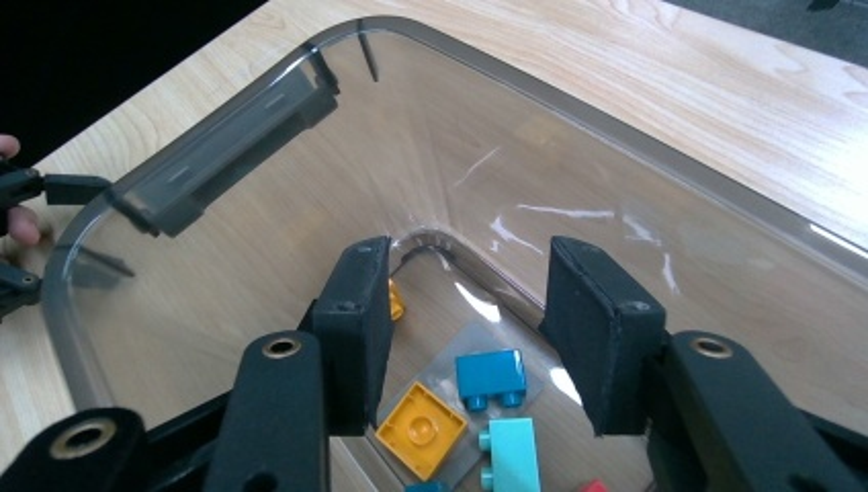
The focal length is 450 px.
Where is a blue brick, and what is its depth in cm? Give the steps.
Position in the image: (490, 372)
Endpoints: (460, 384), (525, 377)
Span in pixels = √((525 - 460)² + (384 - 377)²) = 65 px
True span ≈ 3.1 cm
Depth = focal length × true span / span in pixels = 450 × 3.1 / 65 = 21.5 cm
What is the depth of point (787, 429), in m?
0.05
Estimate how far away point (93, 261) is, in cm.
15.6
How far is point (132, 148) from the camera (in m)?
0.38
